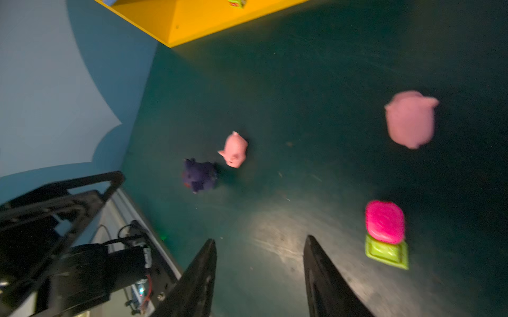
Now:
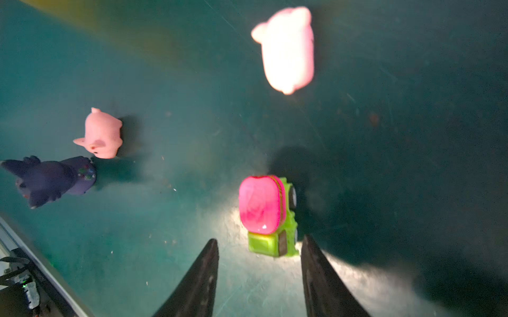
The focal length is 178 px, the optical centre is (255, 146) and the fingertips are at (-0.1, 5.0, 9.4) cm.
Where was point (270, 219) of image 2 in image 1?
[397, 233]
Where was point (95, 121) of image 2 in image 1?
[235, 140]
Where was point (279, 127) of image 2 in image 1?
[391, 169]
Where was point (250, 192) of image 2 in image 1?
[380, 211]
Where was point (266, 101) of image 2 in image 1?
[381, 148]
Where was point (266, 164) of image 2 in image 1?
[377, 194]
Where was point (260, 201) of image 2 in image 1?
[388, 219]
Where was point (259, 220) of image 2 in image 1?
[387, 232]
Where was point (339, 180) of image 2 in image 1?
[447, 217]
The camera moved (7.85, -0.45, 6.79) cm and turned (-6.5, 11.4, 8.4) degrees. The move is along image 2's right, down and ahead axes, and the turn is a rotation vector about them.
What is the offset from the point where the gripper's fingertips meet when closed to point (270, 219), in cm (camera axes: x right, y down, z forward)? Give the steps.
In image 1: (397, 233)
Lens distortion: small
Corrected for the turn = (397, 233) rotated by (6.5, -11.4, -8.4) degrees = (350, 185)
Disparity in x = 350 - 270 = 80 px
Pixels from centre = 350 - 255 = 95 px
Depth = (focal length * move right - pixels from centre * move ahead) / disparity = (178 * 7.85 - 95 * 6.79) / 80 = (1397.3 - 645.05) / 80 = 752.25 / 80 = 9.4 cm
Right of the camera ~ 0.8 cm
Down from the camera ~ 3.7 cm
Offset = (right, down, depth) - fingertips = (0.8, 3.7, 9.4) - (-0.1, 5.0, 9.4) = (0.9, -1.3, 0.0) cm
Between the fingers? maybe
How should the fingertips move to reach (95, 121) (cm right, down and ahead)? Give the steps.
In image 1: (235, 140)
Lens distortion: small
Corrected for the turn = (235, 140) rotated by (6.5, -11.4, -8.4) degrees = (195, 125)
Disparity in x = 195 - 95 = 100 px
Pixels from centre = 195 - 255 = -60 px
Depth = (focal length * move right - pixels from centre * move ahead) / disparity = (178 * 7.85 - (-60) * 6.79) / 100 = (1397.3 - (-407.4)) / 100 = 1804.7 / 100 = 18.0 cm
Right of the camera ~ -16.2 cm
Down from the camera ~ -2.3 cm
Offset = (right, down, depth) - fingertips = (-16.2, -2.3, 18.0) - (-0.1, 5.0, 9.4) = (-16.1, -7.3, 8.6) cm
Between the fingers? no
